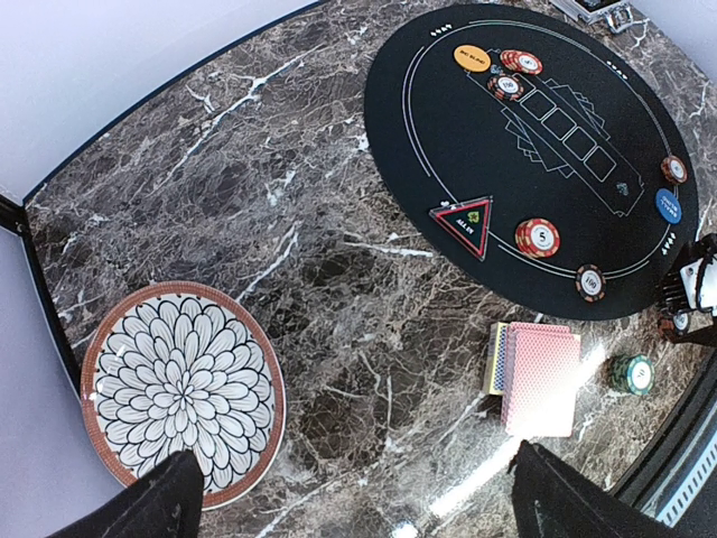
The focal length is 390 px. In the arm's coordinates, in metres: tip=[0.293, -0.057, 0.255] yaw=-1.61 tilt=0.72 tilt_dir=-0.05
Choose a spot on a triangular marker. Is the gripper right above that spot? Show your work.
Triangular marker: at (465, 222)
Spot straight below the gripper: (354, 413)
Gap right in the image ≈ 0.114 m
Gap up in the image ≈ 0.178 m
Image right, in the arm's axes = (cos(yaw), sin(yaw)) = (cos(-1.61), sin(-1.61)) = (-0.039, -0.999)
Image up, in the arm's axes = (-sin(yaw), cos(yaw)) = (0.999, -0.039)
Move = gap right × image right + gap up × image up = 0.114 × (-0.039, -0.999) + 0.178 × (0.999, -0.039) = (0.173, -0.121) m
Goal = tip + move = (0.293, -0.057) + (0.173, -0.121) = (0.466, -0.178) m
Length of the move = √(0.173² + (-0.121)²) = 0.211 m
Lined up (within 0.02 m)? 0.211 ≥ 0.02, so no
